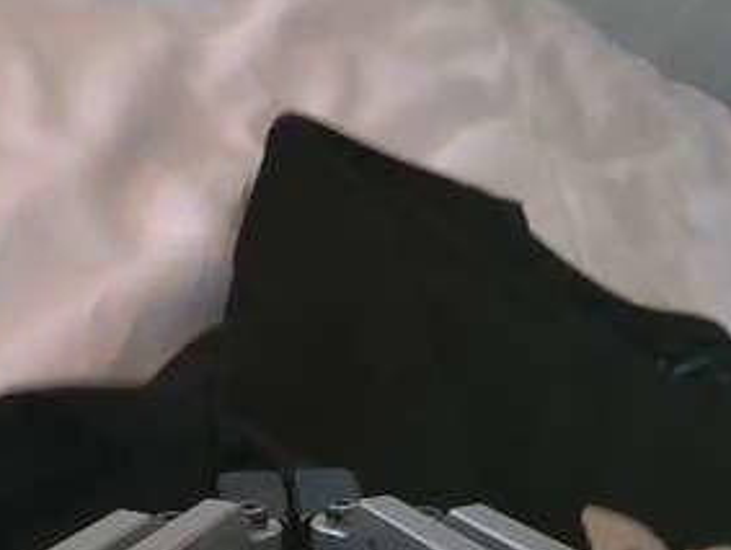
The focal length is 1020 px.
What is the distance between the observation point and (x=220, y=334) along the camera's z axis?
292 mm

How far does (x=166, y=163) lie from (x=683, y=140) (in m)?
0.76

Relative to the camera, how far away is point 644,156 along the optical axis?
2.870 feet

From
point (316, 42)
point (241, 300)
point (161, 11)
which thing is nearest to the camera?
point (241, 300)

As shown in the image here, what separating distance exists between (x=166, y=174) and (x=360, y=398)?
4.38 inches

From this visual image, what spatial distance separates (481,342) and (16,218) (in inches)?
6.79

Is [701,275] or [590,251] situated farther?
[701,275]

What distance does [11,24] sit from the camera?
38.3 cm

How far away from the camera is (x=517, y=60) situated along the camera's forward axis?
84.6 centimetres

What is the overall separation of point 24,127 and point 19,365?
11.5 cm

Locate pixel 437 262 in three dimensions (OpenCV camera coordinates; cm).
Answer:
(2.7, -0.5, 40.0)

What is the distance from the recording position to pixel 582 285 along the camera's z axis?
449mm

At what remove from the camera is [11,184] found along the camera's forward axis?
0.29 meters

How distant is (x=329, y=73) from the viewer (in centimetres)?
55.9

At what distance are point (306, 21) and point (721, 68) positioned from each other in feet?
10.87

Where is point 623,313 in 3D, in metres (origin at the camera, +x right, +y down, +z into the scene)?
(0.110, 0.016, 0.458)

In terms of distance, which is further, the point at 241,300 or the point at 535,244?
the point at 535,244

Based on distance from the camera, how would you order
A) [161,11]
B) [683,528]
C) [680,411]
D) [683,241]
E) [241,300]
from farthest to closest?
1. [683,241]
2. [161,11]
3. [680,411]
4. [683,528]
5. [241,300]

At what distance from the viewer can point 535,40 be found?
107.0 centimetres

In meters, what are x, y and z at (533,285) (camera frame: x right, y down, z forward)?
(0.067, 0.004, 0.430)

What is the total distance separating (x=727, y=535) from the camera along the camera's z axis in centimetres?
36.6

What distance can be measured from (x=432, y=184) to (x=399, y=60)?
23.3cm
